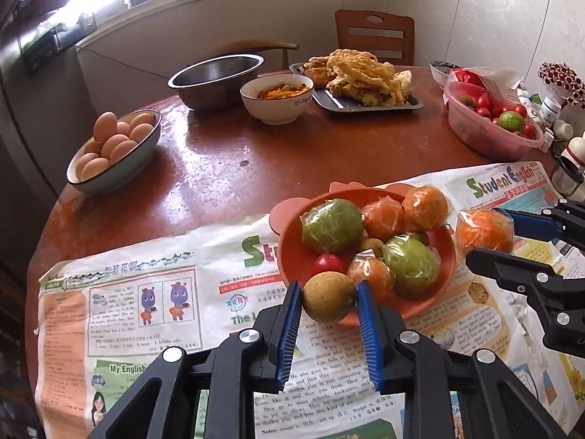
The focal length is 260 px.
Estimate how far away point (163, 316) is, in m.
0.18
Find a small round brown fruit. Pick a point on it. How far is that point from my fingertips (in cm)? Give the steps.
Where the fingertips would meet: pixel (327, 295), depth ≈ 13.1 cm
Small round brown fruit: pixel (329, 297), depth ≈ 11.2 cm
Ahead = object depth − fingertip depth = 11.2 − 13.1 = -1.9 cm
Right of the fingertips ≈ 0.1 cm
Down from the fingertips ≈ -0.4 cm
Straight-line distance = √(ahead² + right² + down²) = √((-1.9)² + 0.1² + (-0.4)²) = 1.9 cm
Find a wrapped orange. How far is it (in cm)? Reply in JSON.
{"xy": [486, 231], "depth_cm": 13.2}
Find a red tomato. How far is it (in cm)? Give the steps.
Pixel: (329, 263)
Edges: (312, 265), (345, 263)
Size in pixels = √((345 − 312)² + (265 − 263)²) = 33 px
Real size ≈ 2.5 cm
Depth = focal length × real size ÷ size in pixels = 260 × 2.5 ÷ 33 = 19.7 cm
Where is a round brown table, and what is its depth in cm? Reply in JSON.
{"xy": [229, 171], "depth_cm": 30.2}
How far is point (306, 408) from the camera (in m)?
0.15
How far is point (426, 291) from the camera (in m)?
0.19
